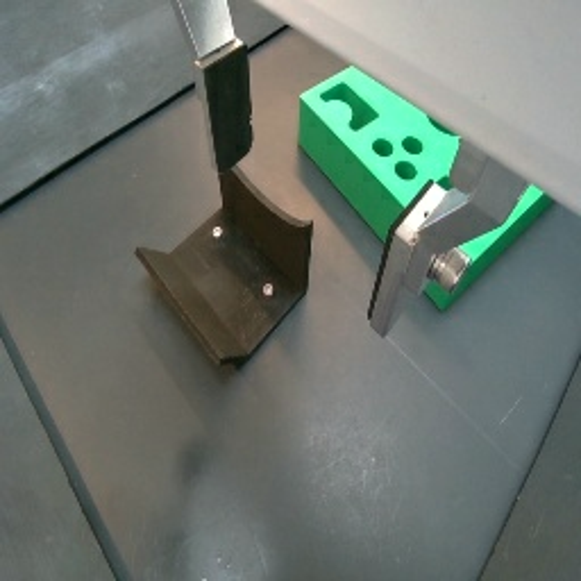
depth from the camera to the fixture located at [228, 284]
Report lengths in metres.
0.338
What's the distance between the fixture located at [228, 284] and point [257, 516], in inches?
6.1
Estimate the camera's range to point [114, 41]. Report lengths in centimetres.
43.2
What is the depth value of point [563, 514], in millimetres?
234
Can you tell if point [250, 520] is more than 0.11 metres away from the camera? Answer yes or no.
yes
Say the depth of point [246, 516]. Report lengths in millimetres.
259
